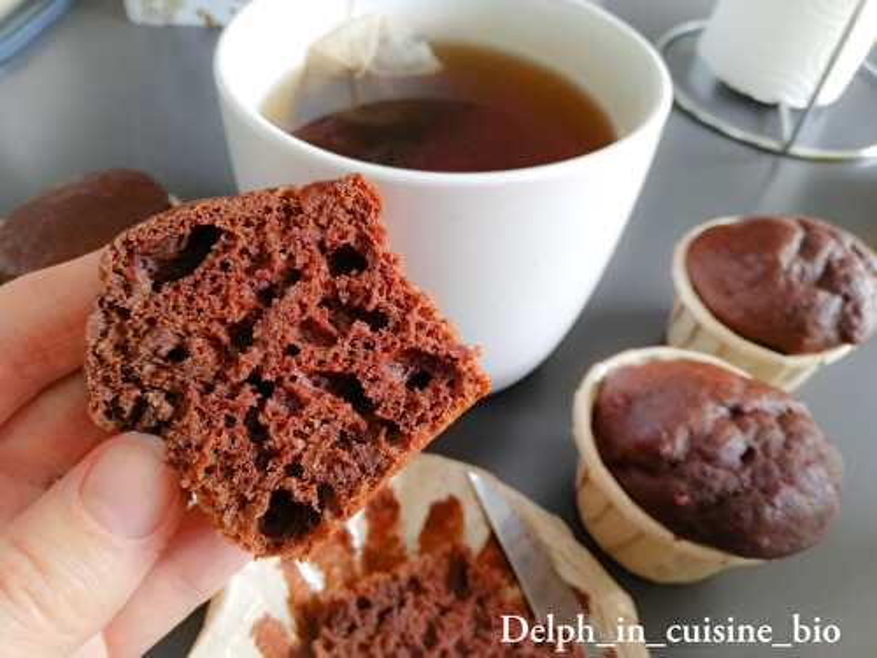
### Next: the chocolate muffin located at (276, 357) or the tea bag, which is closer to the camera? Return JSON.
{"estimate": "chocolate muffin"}

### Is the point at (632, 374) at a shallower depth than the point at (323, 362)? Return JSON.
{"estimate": false}

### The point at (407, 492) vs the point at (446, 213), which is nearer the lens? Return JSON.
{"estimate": "point at (446, 213)"}

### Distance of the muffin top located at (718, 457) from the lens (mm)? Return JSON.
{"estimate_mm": 228}

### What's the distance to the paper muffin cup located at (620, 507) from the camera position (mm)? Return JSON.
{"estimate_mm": 229}

